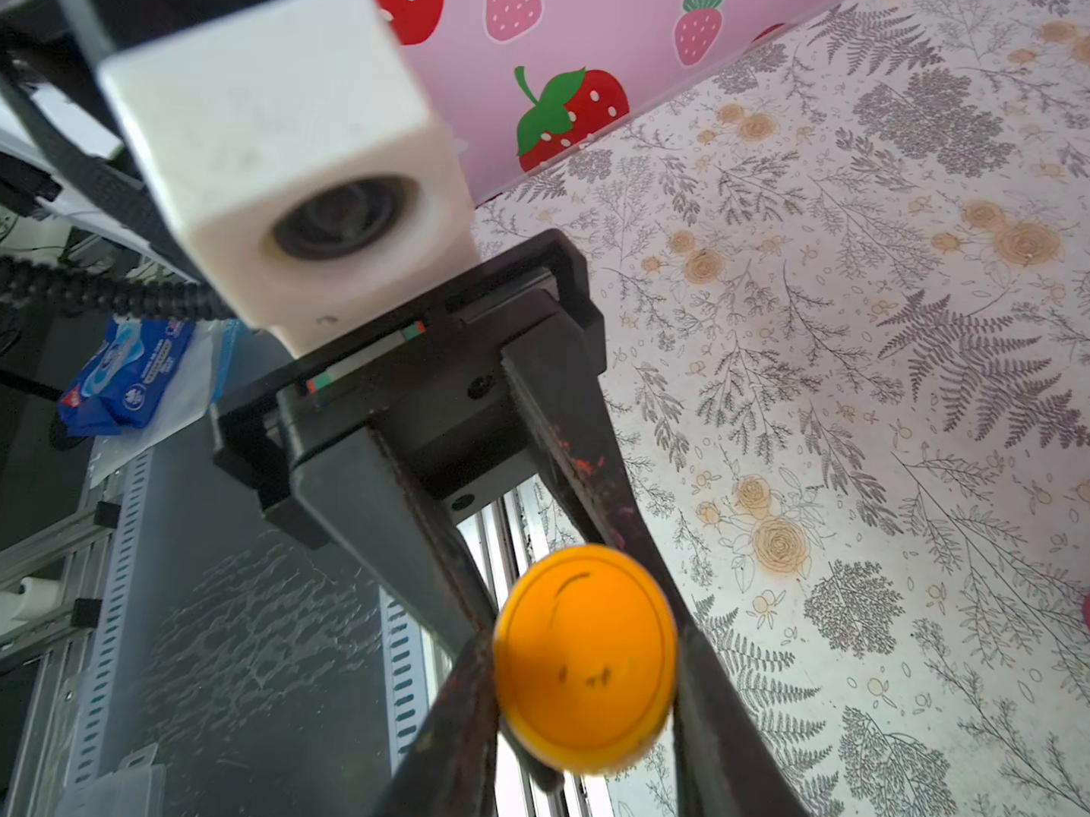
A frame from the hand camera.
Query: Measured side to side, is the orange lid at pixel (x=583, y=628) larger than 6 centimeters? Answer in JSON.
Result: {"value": false}
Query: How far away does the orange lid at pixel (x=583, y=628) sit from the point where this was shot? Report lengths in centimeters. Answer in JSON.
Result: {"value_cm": 9}
